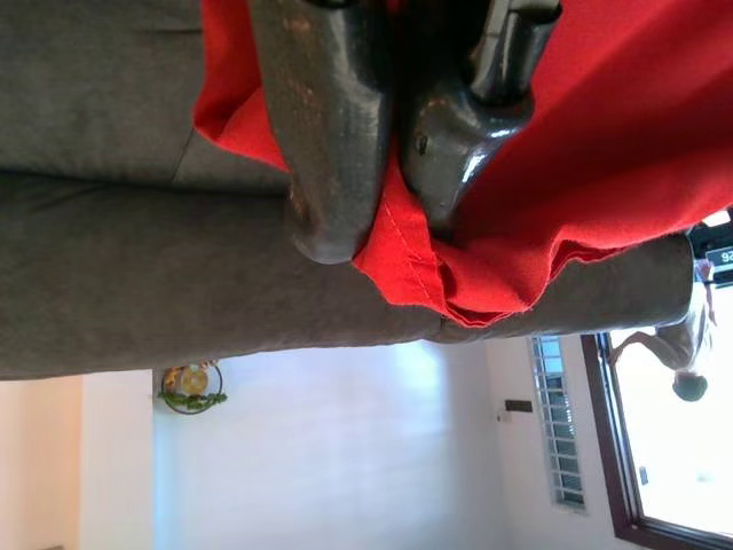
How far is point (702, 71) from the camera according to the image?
10.6cm

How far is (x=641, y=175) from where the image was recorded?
0.101m

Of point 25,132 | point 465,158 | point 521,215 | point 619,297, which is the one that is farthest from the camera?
point 619,297

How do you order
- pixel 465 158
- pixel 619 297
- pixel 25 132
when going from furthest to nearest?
pixel 619 297 → pixel 25 132 → pixel 465 158

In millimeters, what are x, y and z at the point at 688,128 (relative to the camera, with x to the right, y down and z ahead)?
(78, -35, 108)

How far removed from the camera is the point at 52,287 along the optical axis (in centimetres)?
47.3

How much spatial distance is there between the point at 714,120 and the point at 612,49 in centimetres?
3.1

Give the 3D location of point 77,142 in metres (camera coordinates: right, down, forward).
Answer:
(-0.320, -0.144, 0.488)

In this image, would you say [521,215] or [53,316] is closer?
[521,215]

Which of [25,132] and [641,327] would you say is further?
[641,327]

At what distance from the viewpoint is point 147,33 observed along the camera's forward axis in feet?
1.601

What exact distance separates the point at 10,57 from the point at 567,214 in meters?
0.570

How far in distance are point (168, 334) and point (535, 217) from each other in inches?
20.73

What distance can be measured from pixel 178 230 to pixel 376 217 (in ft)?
1.682

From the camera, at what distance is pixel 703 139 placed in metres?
0.107

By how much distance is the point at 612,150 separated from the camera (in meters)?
0.107

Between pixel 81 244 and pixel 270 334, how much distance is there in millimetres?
243

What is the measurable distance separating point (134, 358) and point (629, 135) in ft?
1.868

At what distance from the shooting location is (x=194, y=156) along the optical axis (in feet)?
1.785

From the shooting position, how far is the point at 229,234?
1.815 ft

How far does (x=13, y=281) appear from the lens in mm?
461

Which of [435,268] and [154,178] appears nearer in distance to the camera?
[435,268]

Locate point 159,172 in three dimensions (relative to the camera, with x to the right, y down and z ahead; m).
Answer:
(-0.250, -0.121, 0.534)
